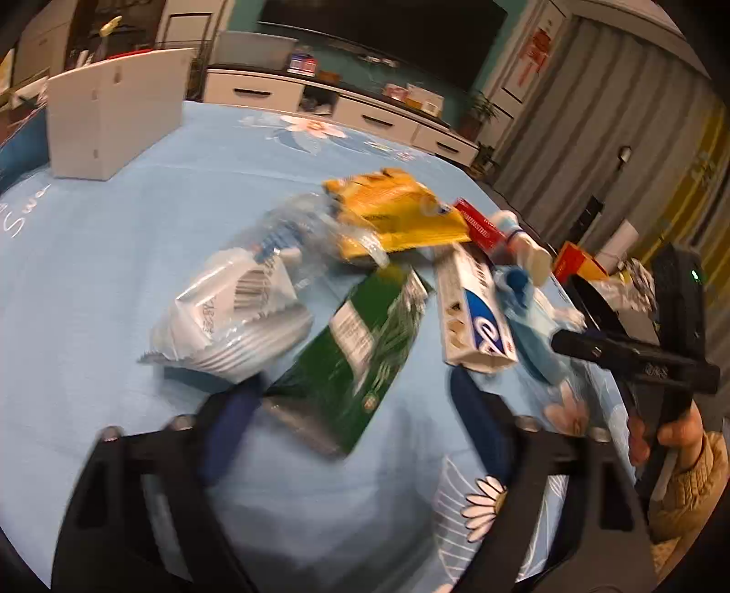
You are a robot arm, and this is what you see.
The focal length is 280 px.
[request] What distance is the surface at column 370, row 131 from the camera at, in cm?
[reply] 167 cm
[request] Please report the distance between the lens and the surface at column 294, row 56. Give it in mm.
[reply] 1219 mm
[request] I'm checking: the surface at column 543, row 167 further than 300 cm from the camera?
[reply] no
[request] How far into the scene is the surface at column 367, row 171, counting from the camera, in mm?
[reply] 343 mm
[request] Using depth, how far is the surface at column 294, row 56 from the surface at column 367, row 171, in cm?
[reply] 159 cm
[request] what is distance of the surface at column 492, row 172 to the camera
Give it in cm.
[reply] 238 cm
